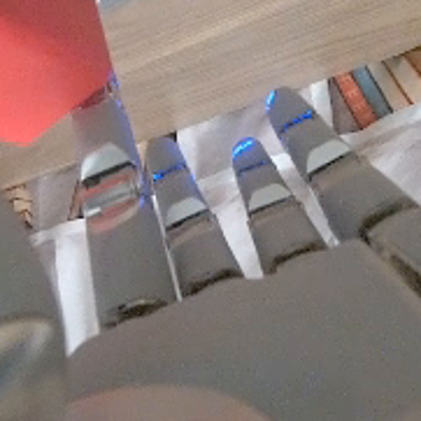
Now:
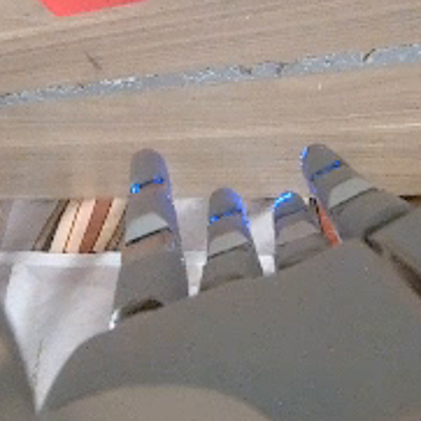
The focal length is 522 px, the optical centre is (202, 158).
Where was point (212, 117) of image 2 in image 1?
[204, 11]
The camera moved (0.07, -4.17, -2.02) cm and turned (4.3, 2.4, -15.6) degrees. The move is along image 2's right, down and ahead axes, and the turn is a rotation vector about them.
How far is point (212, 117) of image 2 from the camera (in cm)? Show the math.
In image 1: (204, 11)
Lens distortion: small, but non-square pixels can throw off triangulation
Depth ≈ 44.0 cm
